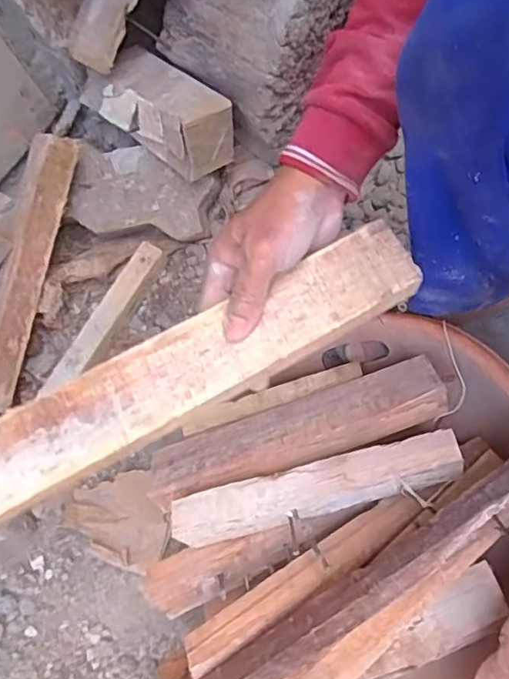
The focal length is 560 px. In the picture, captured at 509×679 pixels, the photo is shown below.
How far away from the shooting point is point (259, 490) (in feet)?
1.812

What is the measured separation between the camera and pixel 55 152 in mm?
680

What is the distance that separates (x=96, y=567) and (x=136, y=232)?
0.415 metres

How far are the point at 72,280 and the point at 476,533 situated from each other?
57.0cm

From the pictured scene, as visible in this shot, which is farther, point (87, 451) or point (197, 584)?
point (197, 584)

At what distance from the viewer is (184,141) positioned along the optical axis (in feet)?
2.080

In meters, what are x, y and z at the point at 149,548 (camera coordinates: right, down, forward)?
(-0.109, 0.233, 0.681)

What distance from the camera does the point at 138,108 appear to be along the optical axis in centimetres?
66.8

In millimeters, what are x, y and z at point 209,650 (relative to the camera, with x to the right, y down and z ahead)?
(-32, 268, 520)

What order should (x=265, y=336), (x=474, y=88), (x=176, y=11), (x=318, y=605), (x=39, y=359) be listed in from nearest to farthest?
(x=474, y=88) < (x=265, y=336) < (x=318, y=605) < (x=176, y=11) < (x=39, y=359)

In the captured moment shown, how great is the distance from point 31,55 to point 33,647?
2.291 ft

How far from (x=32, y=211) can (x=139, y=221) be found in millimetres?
118

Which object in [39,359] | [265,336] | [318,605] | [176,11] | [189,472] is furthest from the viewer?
[39,359]

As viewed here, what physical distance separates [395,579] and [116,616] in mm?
375

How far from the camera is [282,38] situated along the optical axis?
22.06 inches

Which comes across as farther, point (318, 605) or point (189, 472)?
point (189, 472)

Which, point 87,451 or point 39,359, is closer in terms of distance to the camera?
point 87,451

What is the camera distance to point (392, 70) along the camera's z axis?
36.1 cm

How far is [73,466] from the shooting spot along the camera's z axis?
40.5cm

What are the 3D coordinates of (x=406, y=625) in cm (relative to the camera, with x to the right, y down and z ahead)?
(14.9, 26.9, 53.1)

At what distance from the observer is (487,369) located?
531mm

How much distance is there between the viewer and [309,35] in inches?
22.50

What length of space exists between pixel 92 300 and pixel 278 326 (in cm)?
45.8
